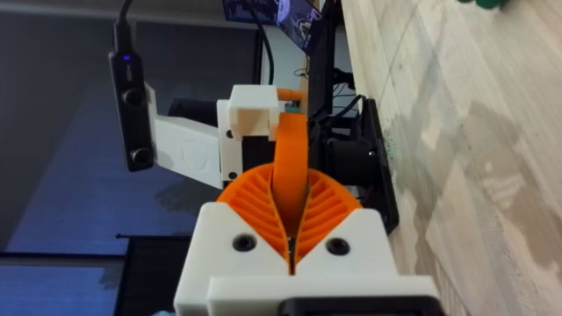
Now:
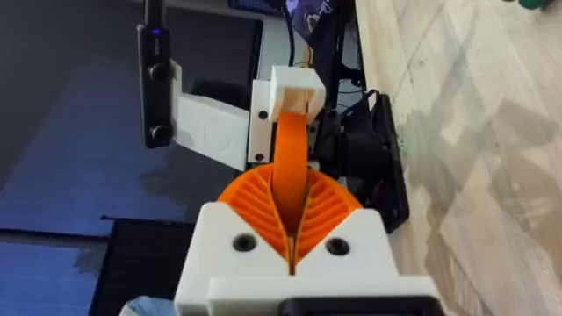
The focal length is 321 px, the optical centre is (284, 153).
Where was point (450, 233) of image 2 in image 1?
[434, 238]
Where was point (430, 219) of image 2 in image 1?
[417, 225]
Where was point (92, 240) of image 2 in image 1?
[109, 258]
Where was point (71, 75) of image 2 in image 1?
[80, 99]
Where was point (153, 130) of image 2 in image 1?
[133, 154]
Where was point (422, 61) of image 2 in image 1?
[401, 64]
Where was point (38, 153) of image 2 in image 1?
[53, 176]
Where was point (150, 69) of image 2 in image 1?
[124, 95]
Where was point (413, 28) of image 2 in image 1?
[391, 31]
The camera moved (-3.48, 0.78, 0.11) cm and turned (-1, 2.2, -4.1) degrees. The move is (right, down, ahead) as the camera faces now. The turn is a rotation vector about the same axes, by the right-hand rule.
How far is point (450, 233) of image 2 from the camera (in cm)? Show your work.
Match in image 1: (434, 238)
Lens distortion: small
Without the rotation = (434, 238) rotated by (1, -2.2, 4.1) degrees = (413, 241)
Disparity in x = 413 - 450 = -37 px
Pixels from centre = 413 - 284 = 129 px
Depth = (focal length × move right - pixels from centre × move ahead) / disparity = (321 × (-3.48) - 129 × 0.11) / (-37) = (-1117.08 - 14.19) / (-37) = -1131.27 / (-37) = 30.6 cm
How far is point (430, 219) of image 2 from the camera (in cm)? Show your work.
Match in image 1: (417, 225)
Lens distortion: small
Without the rotation = (417, 225) rotated by (1, -2.2, 4.1) degrees = (397, 227)
Disparity in x = 397 - 430 = -33 px
Pixels from centre = 397 - 284 = 113 px
Depth = (focal length × move right - pixels from centre × move ahead) / disparity = (321 × (-3.48) - 113 × 0.11) / (-33) = (-1117.08 - 12.43) / (-33) = -1129.51 / (-33) = 34.2 cm
